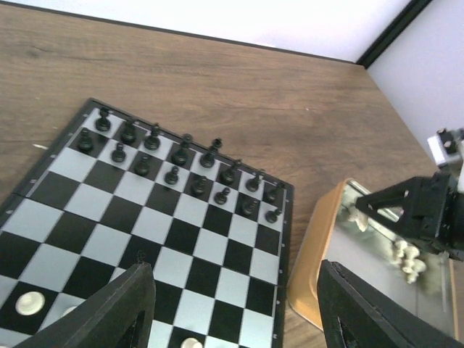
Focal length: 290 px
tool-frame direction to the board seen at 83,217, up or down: down
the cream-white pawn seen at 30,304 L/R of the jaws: left
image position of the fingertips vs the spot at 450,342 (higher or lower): higher
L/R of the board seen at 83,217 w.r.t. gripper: left
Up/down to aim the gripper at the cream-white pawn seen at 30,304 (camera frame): down
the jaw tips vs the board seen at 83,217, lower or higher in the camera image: lower
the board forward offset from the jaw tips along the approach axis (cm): 14.7
